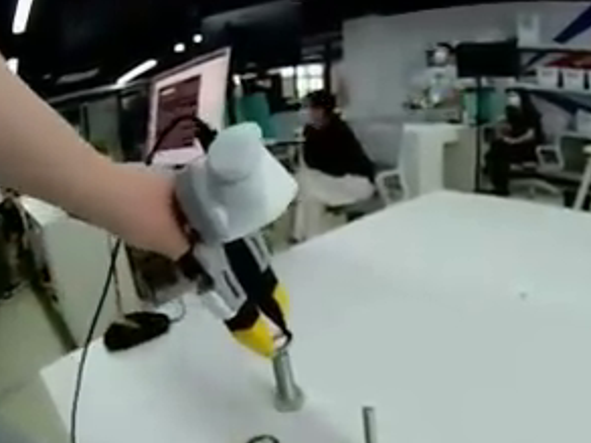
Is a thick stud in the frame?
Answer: Yes
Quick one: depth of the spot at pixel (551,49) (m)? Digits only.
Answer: 4.26
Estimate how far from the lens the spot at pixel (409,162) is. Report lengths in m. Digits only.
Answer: 3.32
